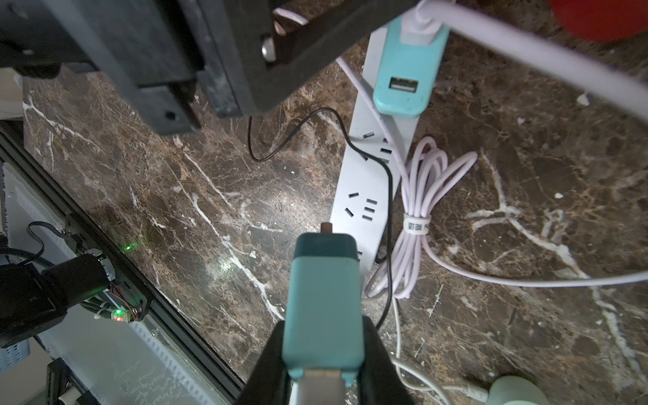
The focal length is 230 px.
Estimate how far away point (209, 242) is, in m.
0.288
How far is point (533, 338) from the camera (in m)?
0.183
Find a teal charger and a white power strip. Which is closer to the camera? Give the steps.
Teal charger: at (322, 329), depth ≈ 7.3 cm
White power strip: at (358, 213), depth ≈ 17.9 cm
Depths: 7.3 < 17.9
Closer to the camera: teal charger
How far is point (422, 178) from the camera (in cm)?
15.8
